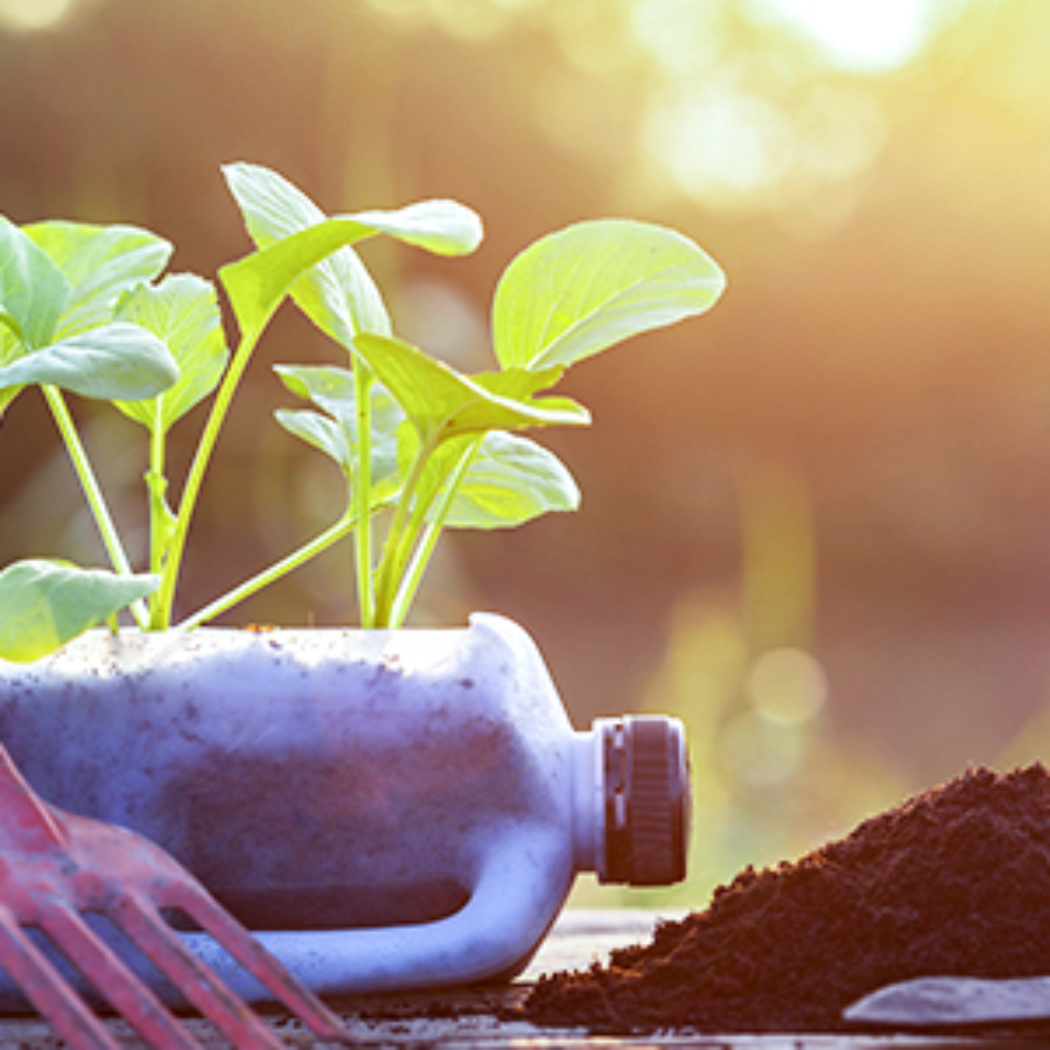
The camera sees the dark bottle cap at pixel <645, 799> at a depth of 54 centimeters.
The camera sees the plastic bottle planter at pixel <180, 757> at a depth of 52 centimeters.
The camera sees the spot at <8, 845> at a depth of 48 centimeters.
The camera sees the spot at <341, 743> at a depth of 52 centimeters.
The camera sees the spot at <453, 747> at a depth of 53 centimeters.
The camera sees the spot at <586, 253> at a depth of 56 centimeters.
